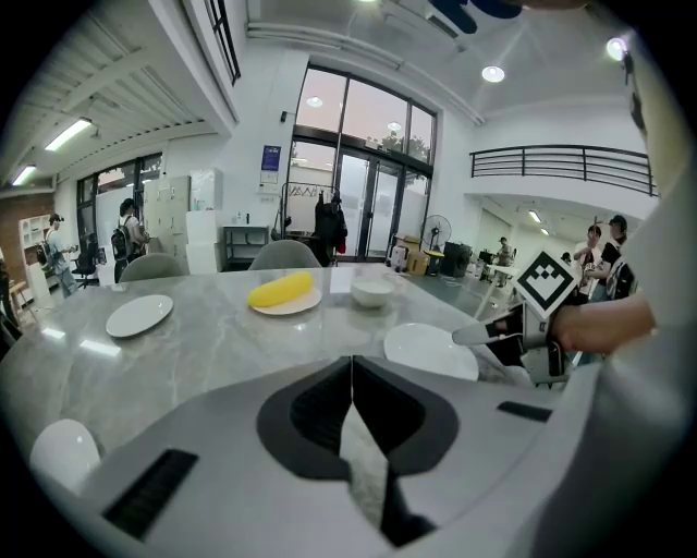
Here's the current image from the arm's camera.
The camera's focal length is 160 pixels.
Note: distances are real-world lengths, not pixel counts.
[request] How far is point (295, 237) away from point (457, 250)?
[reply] Looks like 12.4 feet.
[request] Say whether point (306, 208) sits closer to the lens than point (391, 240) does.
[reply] Yes.
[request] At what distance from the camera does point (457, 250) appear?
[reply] Its depth is about 12.1 feet.
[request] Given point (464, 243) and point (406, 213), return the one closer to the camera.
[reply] It's point (406, 213).
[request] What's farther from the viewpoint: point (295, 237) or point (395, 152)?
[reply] It would be point (395, 152).
